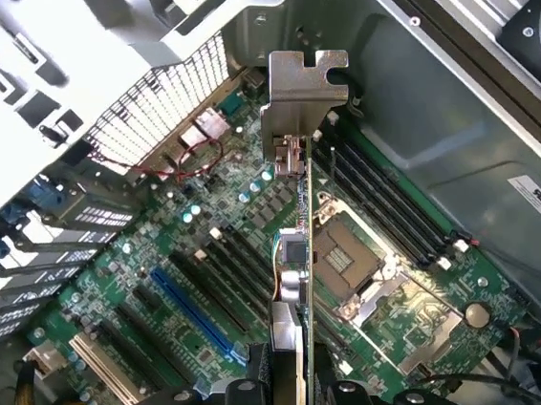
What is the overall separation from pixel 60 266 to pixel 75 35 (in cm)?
21.9

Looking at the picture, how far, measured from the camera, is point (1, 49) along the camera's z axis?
0.34 metres

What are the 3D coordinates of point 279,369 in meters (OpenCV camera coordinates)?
(0.003, 0.054, 0.119)

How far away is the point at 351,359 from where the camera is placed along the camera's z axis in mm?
303

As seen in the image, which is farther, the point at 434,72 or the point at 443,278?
the point at 443,278

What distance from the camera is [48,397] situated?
0.901ft

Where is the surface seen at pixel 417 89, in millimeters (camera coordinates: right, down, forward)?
(83, -64, 217)

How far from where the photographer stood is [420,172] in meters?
0.30

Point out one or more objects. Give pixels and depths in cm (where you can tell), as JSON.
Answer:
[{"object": "gpu", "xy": [302, 258]}, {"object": "CPU socket", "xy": [344, 258], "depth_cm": 31.7}, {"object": "bracket", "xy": [302, 87]}, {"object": "green motherboard", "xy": [181, 258], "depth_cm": 30.6}]

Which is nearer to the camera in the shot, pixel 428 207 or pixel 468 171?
pixel 468 171

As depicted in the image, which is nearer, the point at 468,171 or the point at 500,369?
the point at 468,171

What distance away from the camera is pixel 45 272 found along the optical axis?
0.833 feet

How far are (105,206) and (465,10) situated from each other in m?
0.37

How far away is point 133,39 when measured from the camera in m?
0.35

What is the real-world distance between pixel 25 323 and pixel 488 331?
1.269ft

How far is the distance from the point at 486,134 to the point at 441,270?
0.15m

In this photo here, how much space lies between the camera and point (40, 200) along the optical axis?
19.2cm

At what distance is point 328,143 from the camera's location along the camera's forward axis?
0.32 metres
